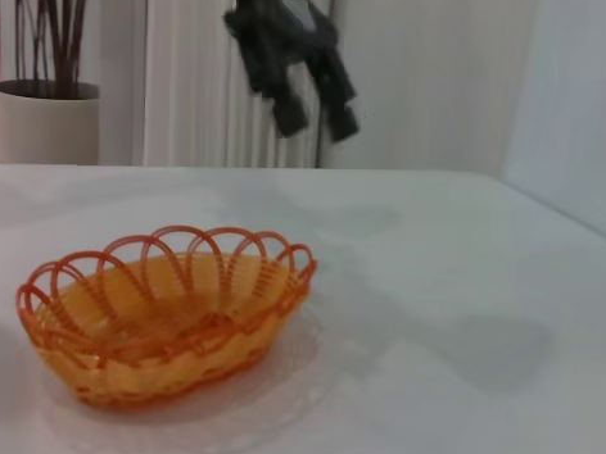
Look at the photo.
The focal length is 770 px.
From where the camera sits, does the basket at (163, 311) lie nearer than the spot at (189, 41)?
Answer: yes
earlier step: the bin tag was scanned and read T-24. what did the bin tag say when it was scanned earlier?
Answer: the bin tag read T-24.
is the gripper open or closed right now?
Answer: it looks open, with a gap between its two dark fingers.
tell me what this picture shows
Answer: an orange woven basket with a looped rim sits on a white table, with a blurry dark gripper above and a pot of thin dark stems in the back left.
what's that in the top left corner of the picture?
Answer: it's a pale pot with thin dark stems sticking out of it.
